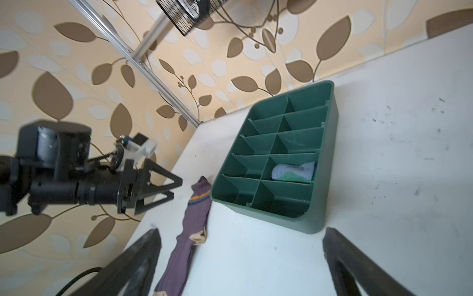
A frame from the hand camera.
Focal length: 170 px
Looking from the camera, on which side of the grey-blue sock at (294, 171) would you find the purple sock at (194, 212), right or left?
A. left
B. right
A.
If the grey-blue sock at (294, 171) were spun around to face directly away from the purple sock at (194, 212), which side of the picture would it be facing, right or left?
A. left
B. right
B.
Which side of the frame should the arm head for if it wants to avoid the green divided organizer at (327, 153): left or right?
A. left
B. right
A.
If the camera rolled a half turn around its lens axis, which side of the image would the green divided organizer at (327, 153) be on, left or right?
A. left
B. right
A.
